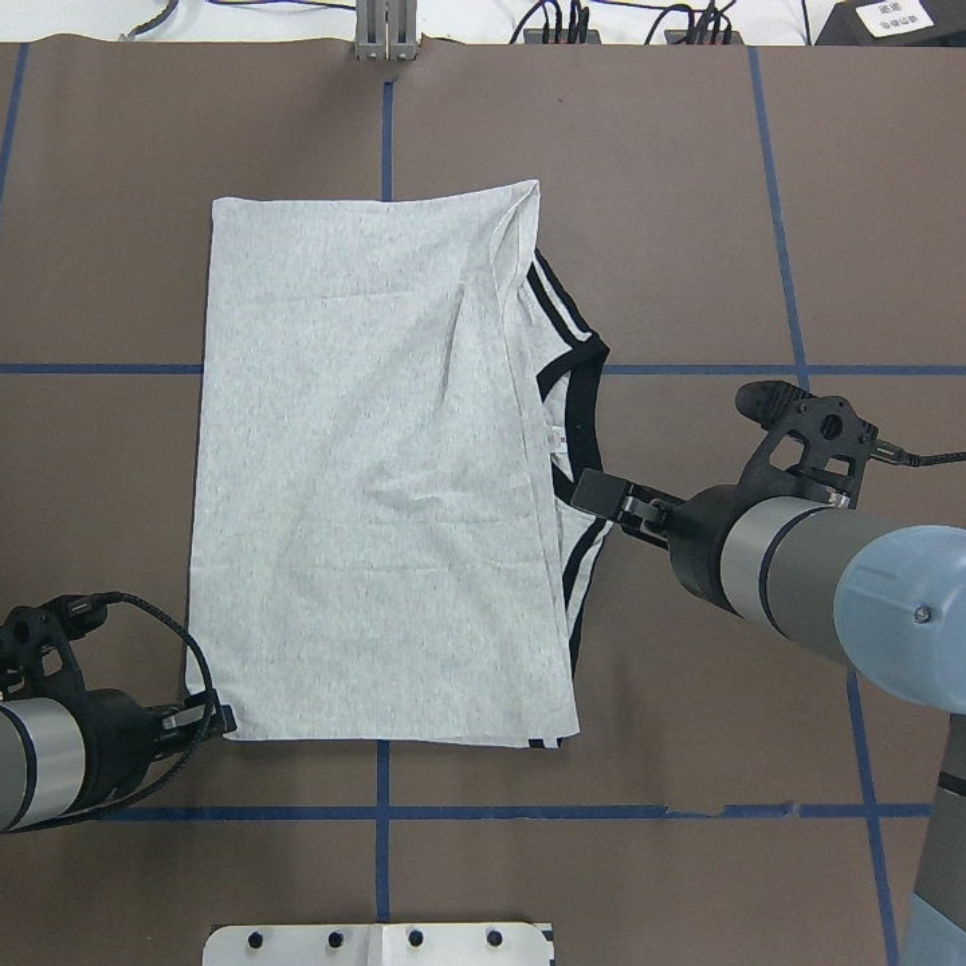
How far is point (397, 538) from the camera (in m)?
0.834
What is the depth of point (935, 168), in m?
0.986
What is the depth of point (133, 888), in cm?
73.4
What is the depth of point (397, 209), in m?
0.946
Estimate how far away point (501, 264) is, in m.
0.901
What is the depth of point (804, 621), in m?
0.458
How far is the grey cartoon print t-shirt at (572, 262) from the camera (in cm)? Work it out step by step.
True size ≈ 18.1 cm
Edge pixels: (535, 180), (609, 344)
Size in the image = √((609 − 535)² + (344 − 180)²) = 180 px
Focal length ≈ 940 px
Distance from the camera = focal length × true size ÷ size in the image = 940 × 18.1 ÷ 180 = 94.5 cm
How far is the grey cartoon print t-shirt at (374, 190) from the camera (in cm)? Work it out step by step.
True size ≈ 32.3 cm
Edge pixels: (212, 200), (535, 180)
Size in the image = √((535 − 212)² + (200 − 180)²) = 324 px
Distance from the camera = focal length × true size ÷ size in the image = 940 × 32.3 ÷ 324 = 93.7 cm
